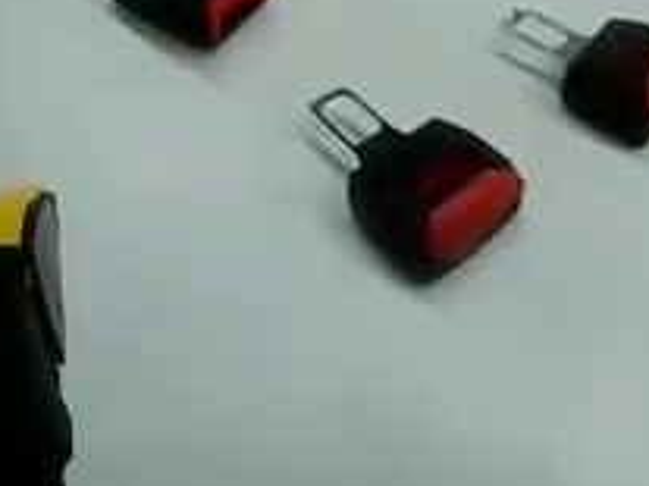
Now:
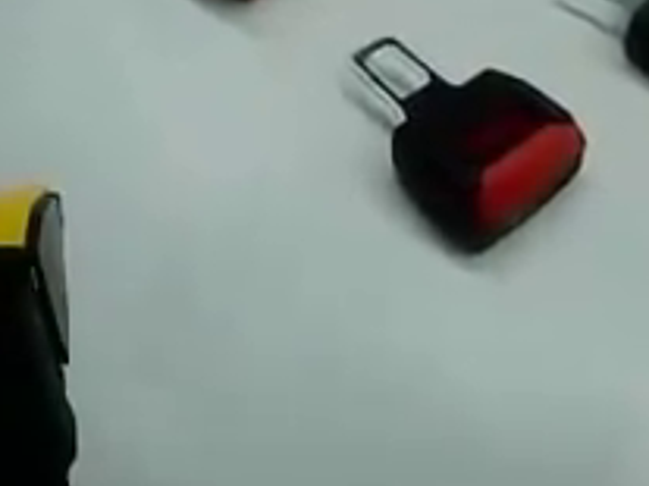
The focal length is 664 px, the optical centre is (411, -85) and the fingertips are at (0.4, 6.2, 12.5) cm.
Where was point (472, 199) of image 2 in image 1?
[421, 237]
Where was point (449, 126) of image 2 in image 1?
[400, 171]
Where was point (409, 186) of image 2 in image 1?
[362, 225]
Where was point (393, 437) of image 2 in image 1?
[354, 451]
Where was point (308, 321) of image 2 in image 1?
[274, 348]
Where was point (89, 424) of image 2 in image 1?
[82, 429]
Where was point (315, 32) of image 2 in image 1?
[272, 81]
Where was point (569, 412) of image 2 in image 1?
[512, 428]
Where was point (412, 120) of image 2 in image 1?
[365, 165]
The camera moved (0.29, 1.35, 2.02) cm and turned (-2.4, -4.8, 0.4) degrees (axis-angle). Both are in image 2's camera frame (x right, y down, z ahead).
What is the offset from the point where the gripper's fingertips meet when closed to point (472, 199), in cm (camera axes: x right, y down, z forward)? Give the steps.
Match in image 1: (421, 237)
Lens distortion: too large to triangulate
Estimated depth ≈ 18.3 cm
Right of the camera ≈ 1.8 cm
Down from the camera ≈ 8.4 cm
Offset = (right, down, depth) − fingertips = (1.8, 8.4, 18.3) − (0.4, 6.2, 12.5) = (1.4, 2.2, 5.8) cm
Between the fingers? no
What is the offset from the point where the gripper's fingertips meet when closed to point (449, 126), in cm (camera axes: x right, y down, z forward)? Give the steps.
Match in image 1: (400, 171)
Lens distortion: too large to triangulate
Estimated depth ≈ 20.1 cm
Right of the camera ≈ 1.2 cm
Down from the camera ≈ 6.6 cm
Offset = (right, down, depth) − fingertips = (1.2, 6.6, 20.1) − (0.4, 6.2, 12.5) = (0.8, 0.4, 7.6) cm
Between the fingers? no
